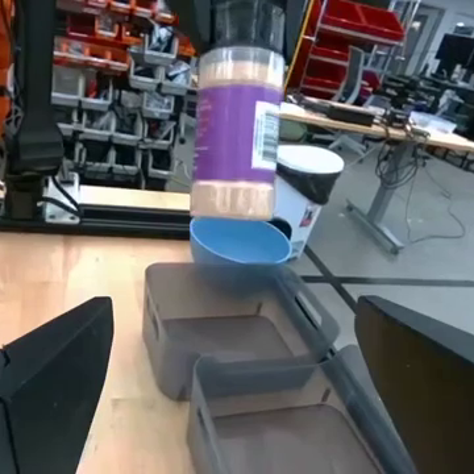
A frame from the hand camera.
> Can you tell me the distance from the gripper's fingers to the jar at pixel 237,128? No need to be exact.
13 cm
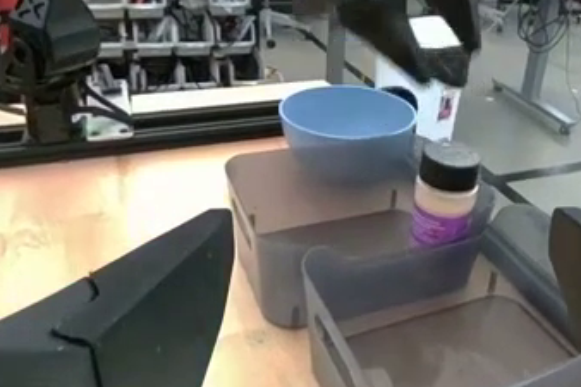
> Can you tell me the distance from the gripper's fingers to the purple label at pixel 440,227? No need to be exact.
33 cm
